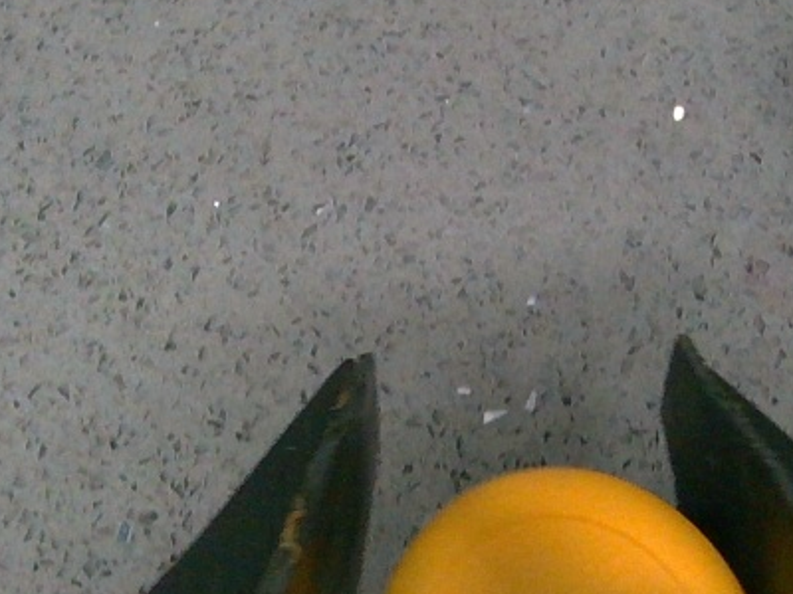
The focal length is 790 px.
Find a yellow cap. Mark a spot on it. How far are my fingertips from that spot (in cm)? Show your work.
Where the fingertips would meet: pixel (505, 374), depth ≈ 10.2 cm
Yellow cap: pixel (548, 571), depth ≈ 7.2 cm
Forward = object depth - fingertip depth = 7.2 - 10.2 = -3.0 cm
Right of the fingertips ≈ 0.1 cm
Down from the fingertips ≈ 1.2 cm
Distance = sqrt(forward^2 + right^2 + down^2) = sqrt((-3.0)^2 + 0.1^2 + 1.2^2) = 3.2 cm
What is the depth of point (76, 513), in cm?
15.5
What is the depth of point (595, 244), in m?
0.180
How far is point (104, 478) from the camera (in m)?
0.158
